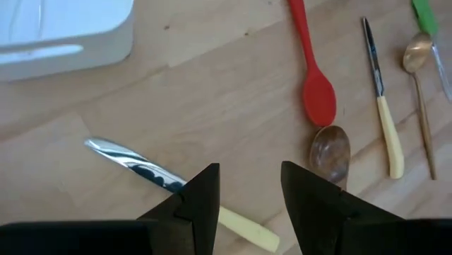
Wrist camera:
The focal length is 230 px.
gripper advance needed to reach the knife near (134, 164) (m) = 0.089
sideways alignment to the knife near (134, 164) (m; positive means right) = -0.096
